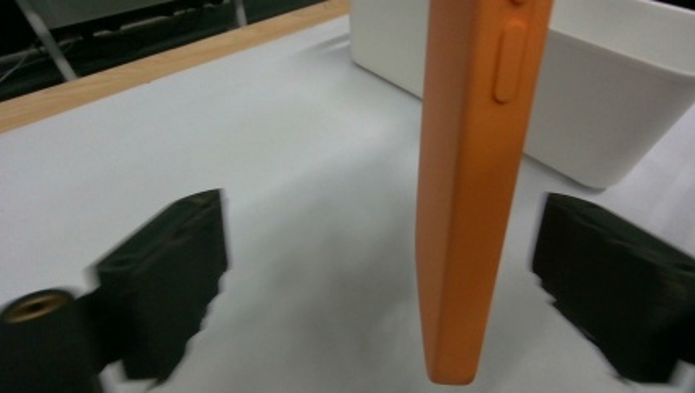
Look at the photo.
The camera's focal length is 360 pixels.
Query: Not the pixel distance, the real one: how far is the surface at 515,113 from the surface at 397,302?
Result: 15.3 cm.
Query: How far away does the surface at 66,197 sit from the point where this was shot?
Result: 24.4 cm.
Query: Estimate how far from the lens the surface at 353,58 is.
Result: 36.2 cm.
Query: Measure the surface at 66,197 to the surface at 272,374, straight line.
Result: 19.5 cm.
Query: What's the 3D distance the surface at 543,95 to the surface at 353,58?
Result: 19.2 cm.
